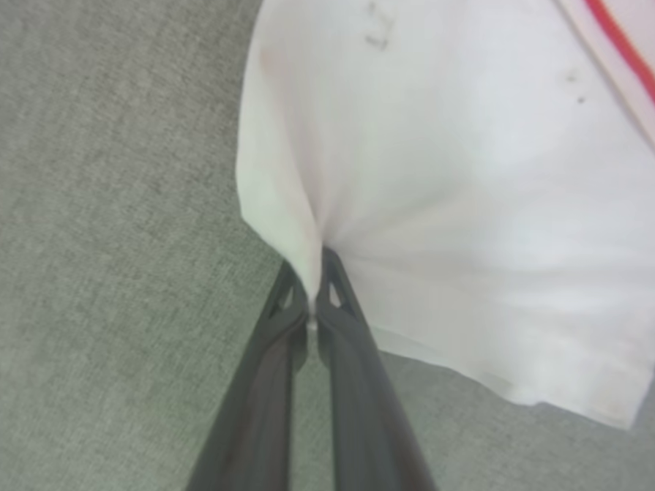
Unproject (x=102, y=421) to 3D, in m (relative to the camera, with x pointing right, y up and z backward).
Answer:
(-0.073, -0.058, -0.116)

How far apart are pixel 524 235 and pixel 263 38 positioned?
0.084 meters

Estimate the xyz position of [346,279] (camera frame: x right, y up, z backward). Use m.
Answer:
(0.005, -0.008, -0.090)

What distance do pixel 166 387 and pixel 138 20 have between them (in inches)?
4.11

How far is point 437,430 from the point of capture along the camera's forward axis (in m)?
0.108

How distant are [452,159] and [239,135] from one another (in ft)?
0.182

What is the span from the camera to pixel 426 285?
10.0cm

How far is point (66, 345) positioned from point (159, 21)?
100 mm

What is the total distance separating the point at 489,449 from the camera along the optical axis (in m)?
0.110

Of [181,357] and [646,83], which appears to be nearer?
[646,83]

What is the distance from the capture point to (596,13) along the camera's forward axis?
0.265ft

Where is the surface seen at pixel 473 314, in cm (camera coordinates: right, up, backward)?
(4.1, -1.9, -10.0)

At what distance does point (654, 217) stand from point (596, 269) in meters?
0.020

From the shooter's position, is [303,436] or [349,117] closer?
[349,117]

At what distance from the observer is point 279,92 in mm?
90

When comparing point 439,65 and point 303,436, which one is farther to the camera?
point 303,436

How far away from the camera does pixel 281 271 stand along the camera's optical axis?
0.313 feet

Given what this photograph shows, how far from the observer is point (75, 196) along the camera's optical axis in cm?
10.0

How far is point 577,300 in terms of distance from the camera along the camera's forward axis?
96 millimetres

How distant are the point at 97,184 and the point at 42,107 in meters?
0.026

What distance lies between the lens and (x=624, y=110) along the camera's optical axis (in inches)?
3.40
